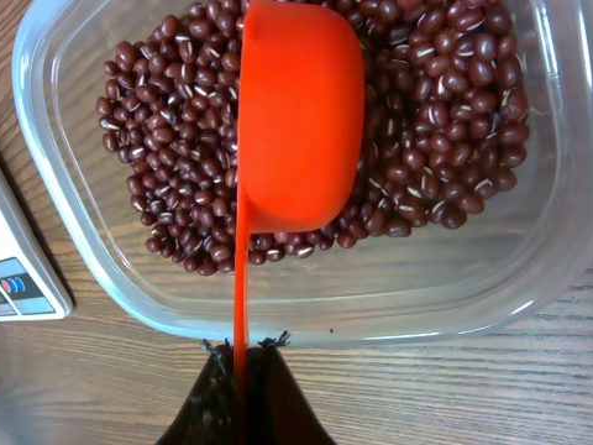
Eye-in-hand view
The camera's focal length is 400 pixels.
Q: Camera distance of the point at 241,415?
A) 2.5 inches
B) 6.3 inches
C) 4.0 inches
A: A
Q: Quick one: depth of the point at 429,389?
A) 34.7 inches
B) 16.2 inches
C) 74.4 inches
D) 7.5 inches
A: D
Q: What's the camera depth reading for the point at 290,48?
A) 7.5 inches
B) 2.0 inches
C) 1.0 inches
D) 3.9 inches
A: D
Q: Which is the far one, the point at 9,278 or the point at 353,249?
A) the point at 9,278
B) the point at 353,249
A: A
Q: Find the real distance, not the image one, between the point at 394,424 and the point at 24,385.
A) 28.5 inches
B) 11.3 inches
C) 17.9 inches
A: C
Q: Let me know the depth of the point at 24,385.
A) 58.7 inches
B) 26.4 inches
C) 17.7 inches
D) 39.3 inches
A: C
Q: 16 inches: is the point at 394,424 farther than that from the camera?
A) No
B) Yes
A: A
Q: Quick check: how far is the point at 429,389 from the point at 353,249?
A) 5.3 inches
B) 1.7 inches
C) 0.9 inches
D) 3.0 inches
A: D
